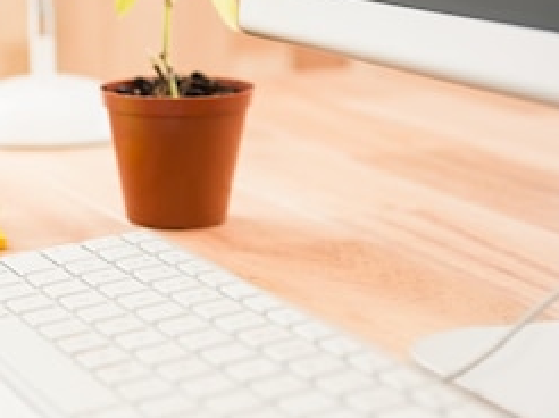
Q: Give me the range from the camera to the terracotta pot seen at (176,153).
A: 0.85 m
